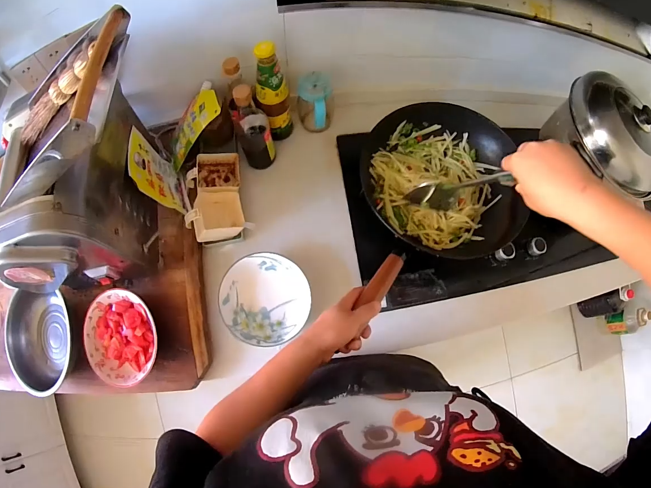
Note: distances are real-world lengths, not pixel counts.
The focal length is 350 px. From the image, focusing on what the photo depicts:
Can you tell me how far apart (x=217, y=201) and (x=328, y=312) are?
0.366 m

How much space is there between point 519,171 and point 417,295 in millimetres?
413

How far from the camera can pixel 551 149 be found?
27.4 centimetres

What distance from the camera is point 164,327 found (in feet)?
2.045

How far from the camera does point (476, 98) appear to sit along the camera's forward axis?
30.32 inches

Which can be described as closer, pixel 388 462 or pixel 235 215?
pixel 388 462

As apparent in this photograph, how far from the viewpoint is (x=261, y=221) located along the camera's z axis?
0.715 meters

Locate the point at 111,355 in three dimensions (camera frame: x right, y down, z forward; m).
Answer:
(-0.441, 0.212, 0.576)

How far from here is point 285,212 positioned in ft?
2.344

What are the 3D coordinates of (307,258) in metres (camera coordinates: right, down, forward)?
(-0.035, 0.028, 0.664)

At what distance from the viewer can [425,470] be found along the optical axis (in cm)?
18.4

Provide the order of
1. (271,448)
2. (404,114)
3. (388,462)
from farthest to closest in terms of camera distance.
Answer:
(404,114), (271,448), (388,462)

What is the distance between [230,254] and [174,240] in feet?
0.411

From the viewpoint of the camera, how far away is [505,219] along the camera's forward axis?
0.598m

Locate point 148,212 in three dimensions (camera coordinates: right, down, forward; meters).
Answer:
(-0.344, -0.062, 0.603)

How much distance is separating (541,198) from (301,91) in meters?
0.547

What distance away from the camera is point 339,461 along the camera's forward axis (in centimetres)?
19.7

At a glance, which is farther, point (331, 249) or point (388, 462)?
point (331, 249)

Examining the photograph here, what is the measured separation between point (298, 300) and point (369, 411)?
43.2cm

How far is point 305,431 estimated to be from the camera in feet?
0.731

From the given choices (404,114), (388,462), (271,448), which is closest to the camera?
(388,462)

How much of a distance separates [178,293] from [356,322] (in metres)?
0.387
